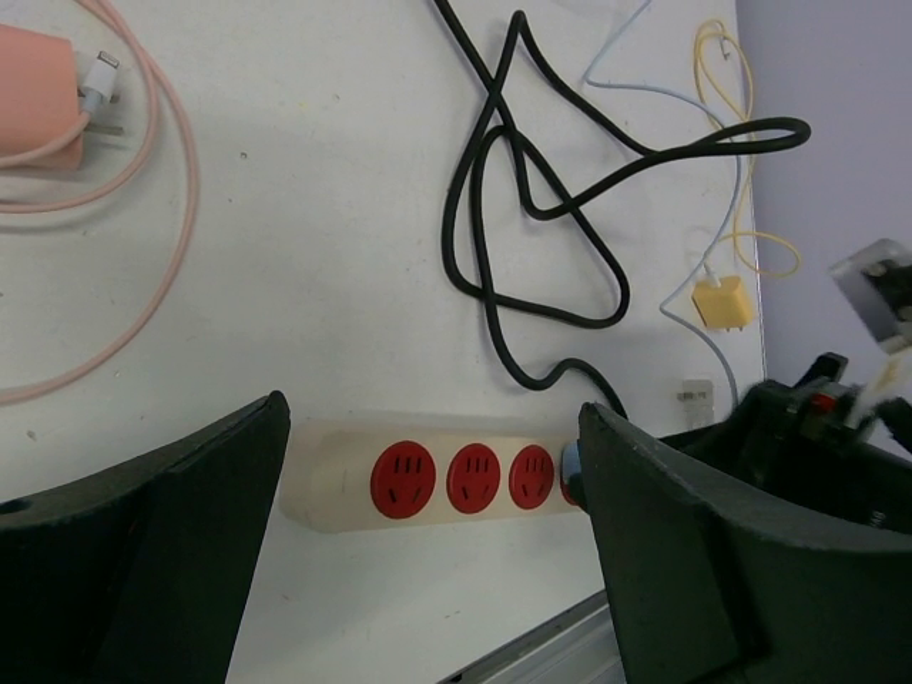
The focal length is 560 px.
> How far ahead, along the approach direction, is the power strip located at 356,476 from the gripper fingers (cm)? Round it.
3 cm from the fingertips.
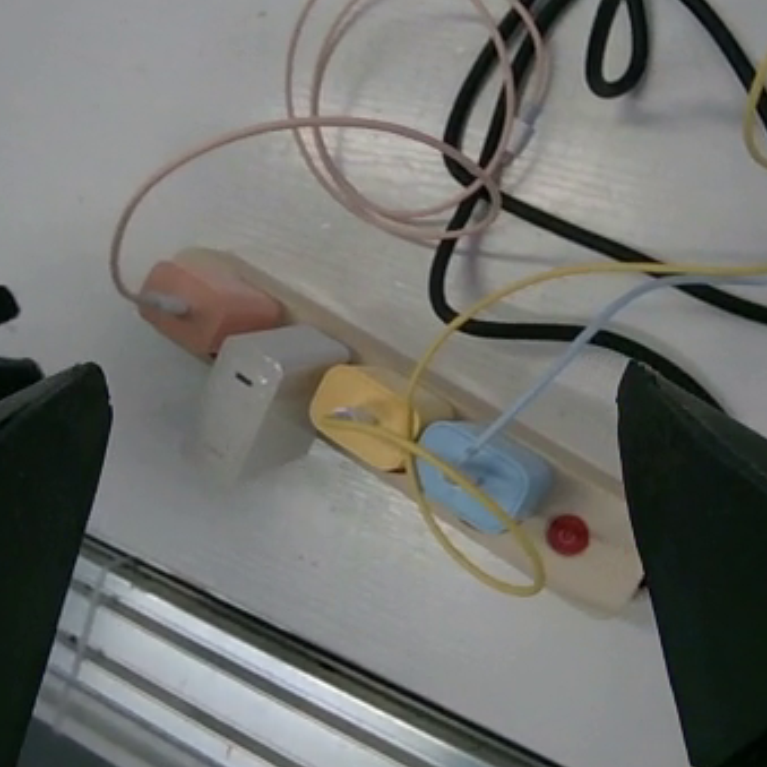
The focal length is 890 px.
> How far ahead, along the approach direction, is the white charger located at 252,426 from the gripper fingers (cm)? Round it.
9 cm from the fingertips.
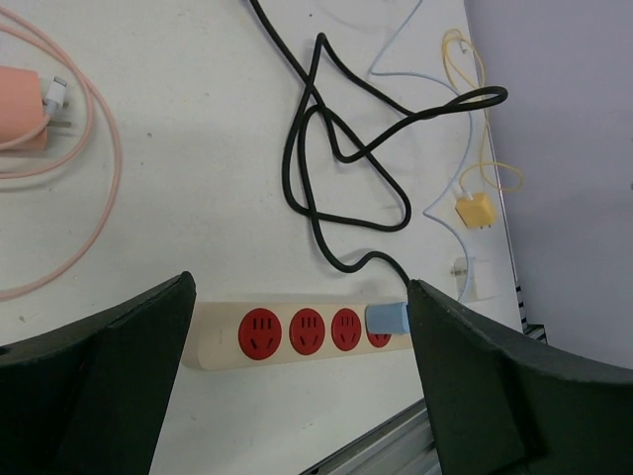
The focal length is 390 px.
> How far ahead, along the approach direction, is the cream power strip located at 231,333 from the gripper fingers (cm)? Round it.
4 cm from the fingertips.
